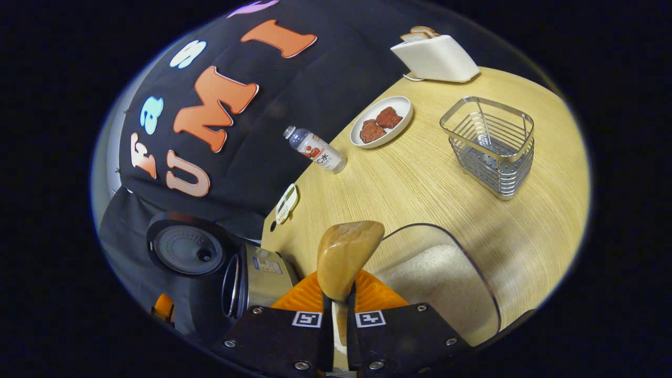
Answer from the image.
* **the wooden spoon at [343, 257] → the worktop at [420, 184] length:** 0.227 m
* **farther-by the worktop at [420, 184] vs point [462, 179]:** 0.059 m
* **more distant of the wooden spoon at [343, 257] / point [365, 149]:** point [365, 149]
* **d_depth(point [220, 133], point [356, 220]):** 0.208 m
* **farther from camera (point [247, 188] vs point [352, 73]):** point [247, 188]
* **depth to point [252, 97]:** 0.481 m
